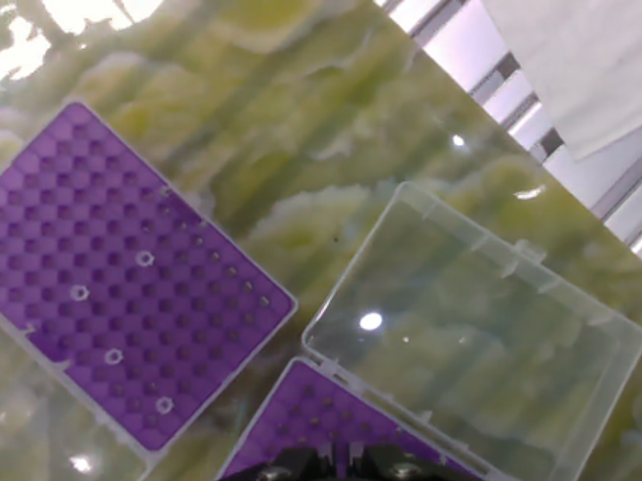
Would the purple holder at [127, 288] be narrow enough to fit between fingers spread 14 centimeters apart? True or false?
true

To sit in the horizontal centre of the image, should the purple holder at [127, 288] move right or left?
right

